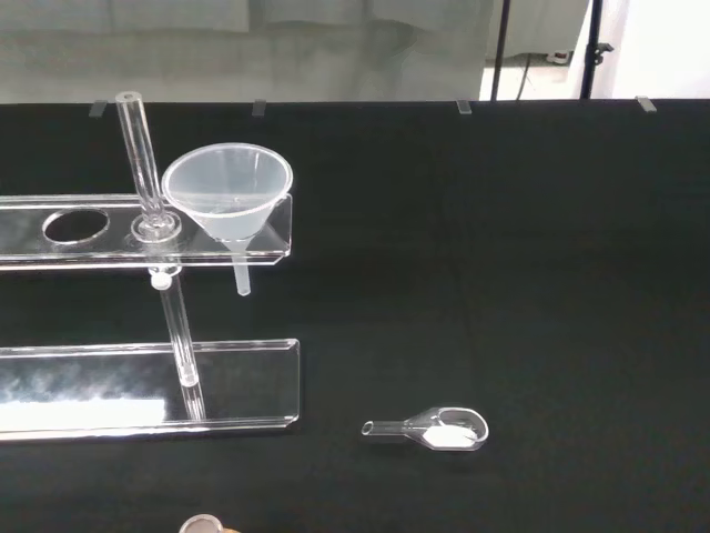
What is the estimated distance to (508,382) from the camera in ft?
2.078

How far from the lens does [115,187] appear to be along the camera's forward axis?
850mm

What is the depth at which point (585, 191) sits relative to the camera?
2.872ft

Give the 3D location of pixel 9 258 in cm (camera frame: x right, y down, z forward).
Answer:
(-23.9, -0.7, 46.9)

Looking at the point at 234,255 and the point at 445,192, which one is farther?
the point at 445,192

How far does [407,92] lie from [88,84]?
63.3 cm

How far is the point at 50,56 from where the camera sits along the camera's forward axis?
1.286 m

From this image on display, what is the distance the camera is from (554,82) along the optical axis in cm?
211.8

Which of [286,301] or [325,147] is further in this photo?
[325,147]

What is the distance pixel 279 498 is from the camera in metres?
0.538

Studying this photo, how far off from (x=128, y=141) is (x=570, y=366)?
0.444 metres

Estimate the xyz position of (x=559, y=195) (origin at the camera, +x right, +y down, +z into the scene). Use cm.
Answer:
(25.6, -9.1, 86.5)

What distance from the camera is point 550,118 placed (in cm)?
101.7

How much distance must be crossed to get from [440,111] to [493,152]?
0.428ft

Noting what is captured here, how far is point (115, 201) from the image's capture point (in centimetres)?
52.3

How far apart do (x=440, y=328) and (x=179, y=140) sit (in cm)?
48.1

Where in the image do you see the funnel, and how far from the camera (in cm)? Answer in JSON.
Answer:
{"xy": [226, 197], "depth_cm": 51.5}

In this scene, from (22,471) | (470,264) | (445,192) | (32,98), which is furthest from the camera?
(32,98)
